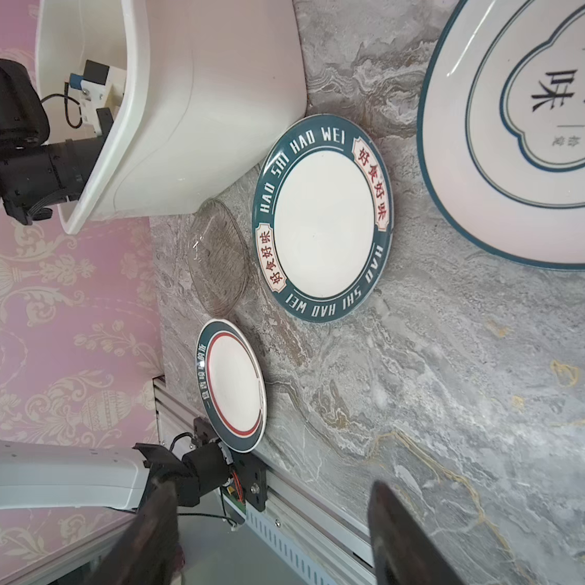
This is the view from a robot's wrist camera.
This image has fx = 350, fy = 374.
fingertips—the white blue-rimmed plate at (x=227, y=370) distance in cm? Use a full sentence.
The white blue-rimmed plate at (x=227, y=370) is located 43.8 centimeters from the end effector's fingertips.

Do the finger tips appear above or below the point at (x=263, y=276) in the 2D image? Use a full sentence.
In the 2D image, the finger tips are below the point at (x=263, y=276).

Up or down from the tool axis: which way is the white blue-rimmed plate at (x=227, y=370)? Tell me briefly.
Shift down.

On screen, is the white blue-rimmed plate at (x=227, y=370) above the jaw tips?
Yes.

